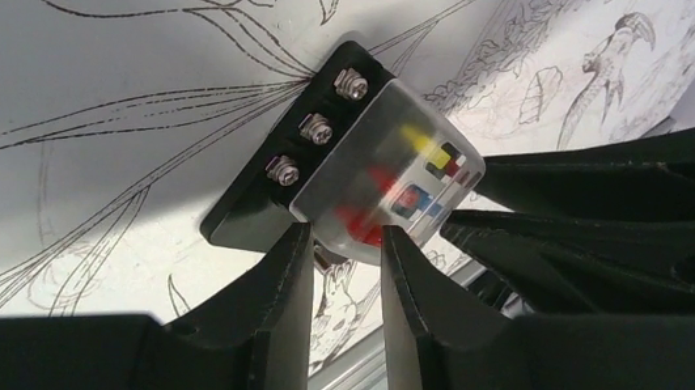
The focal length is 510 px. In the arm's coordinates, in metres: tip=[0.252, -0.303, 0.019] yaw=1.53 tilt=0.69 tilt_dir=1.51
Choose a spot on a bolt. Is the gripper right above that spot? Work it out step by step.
Bolt: pixel (350, 85)
Going straight down, the gripper lands at: (331, 233)
Gap right in the image ≈ 0.022 m
Gap up in the image ≈ 0.034 m
Image right, in the arm's axes = (cos(yaw), sin(yaw)) = (cos(1.53), sin(1.53)) = (0.041, 0.999)
Image up, in the arm's axes = (-sin(yaw), cos(yaw)) = (-0.999, 0.041)
Move = gap right × image right + gap up × image up = 0.022 × (0.041, 0.999) + 0.034 × (-0.999, 0.041) = (-0.033, 0.023) m
Goal = tip + move = (0.252, -0.303) + (-0.033, 0.023) = (0.219, -0.280) m
Distance to move = √((-0.033)² + 0.023²) = 0.040 m
Lined up (within 0.02 m)? 0.040 ≥ 0.02, so no
